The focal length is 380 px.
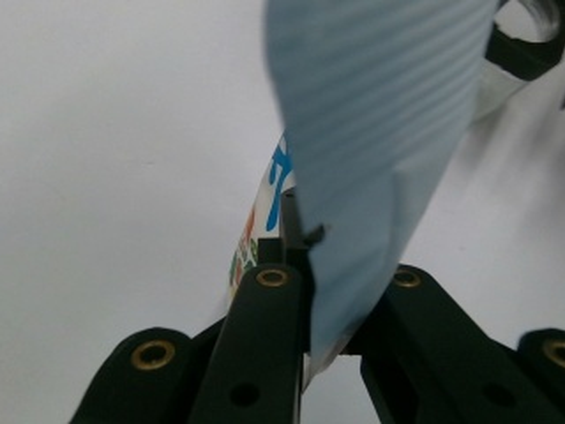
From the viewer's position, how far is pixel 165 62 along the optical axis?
25.4 centimetres

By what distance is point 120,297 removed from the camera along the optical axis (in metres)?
0.20

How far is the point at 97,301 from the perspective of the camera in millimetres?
198

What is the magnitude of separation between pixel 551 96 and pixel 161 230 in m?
0.34

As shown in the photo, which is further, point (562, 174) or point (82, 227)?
point (562, 174)

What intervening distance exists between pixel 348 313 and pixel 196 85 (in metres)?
0.22

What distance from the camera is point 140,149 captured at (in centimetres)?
23.0

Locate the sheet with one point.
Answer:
(378, 151)

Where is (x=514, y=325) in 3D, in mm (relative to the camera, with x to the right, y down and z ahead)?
(152, 75, 253)

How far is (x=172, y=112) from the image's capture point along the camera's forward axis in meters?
0.24

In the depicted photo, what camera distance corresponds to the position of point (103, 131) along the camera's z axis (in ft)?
0.75

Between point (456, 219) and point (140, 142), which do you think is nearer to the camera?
point (140, 142)

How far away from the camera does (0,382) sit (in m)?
0.18

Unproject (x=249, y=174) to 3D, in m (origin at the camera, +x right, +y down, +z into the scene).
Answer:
(-0.021, -0.024, 0.242)

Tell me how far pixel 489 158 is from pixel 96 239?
0.28 metres

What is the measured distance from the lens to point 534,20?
0.25m

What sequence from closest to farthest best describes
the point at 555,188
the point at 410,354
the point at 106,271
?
the point at 410,354, the point at 106,271, the point at 555,188

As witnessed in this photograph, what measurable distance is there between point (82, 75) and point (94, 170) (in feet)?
0.22
